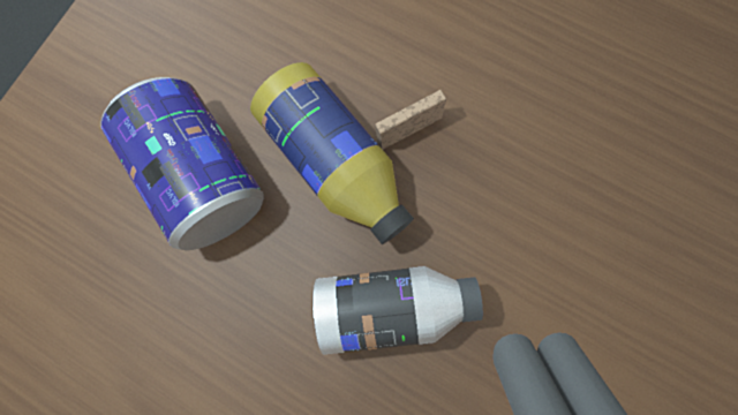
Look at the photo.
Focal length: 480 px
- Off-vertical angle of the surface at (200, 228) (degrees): 0 degrees
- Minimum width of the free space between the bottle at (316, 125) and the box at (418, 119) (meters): 0.005 m
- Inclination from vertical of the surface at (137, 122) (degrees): 85 degrees
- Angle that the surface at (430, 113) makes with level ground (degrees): 89 degrees
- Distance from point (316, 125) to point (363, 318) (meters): 0.136 m
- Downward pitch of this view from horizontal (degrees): 79 degrees
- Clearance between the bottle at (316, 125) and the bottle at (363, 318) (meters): 0.019 m
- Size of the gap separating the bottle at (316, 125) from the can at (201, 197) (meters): 0.025 m
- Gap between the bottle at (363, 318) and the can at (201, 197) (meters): 0.071 m
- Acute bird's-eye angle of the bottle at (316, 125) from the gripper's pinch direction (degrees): 53 degrees
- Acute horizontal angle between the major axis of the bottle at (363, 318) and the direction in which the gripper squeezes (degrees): 5 degrees
